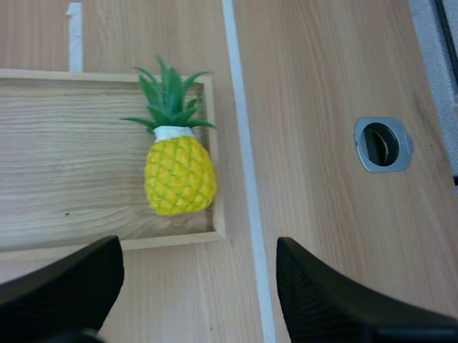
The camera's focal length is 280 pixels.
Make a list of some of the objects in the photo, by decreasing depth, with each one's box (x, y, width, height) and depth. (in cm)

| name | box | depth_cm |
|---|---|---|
| wooden tray | [0, 69, 225, 190] | 24.3 |
| yellow toy pineapple | [123, 56, 94, 160] | 20.7 |

